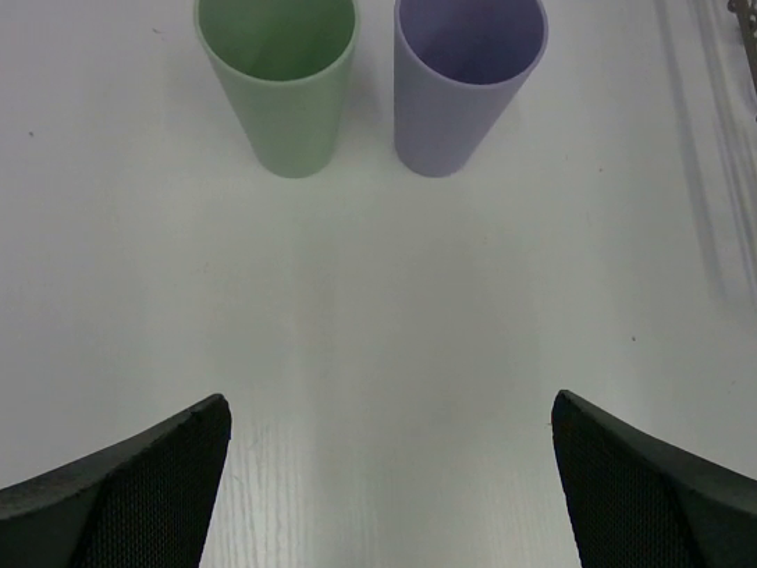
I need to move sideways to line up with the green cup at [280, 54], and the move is 7cm left.
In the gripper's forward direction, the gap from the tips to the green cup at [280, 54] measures 29cm.
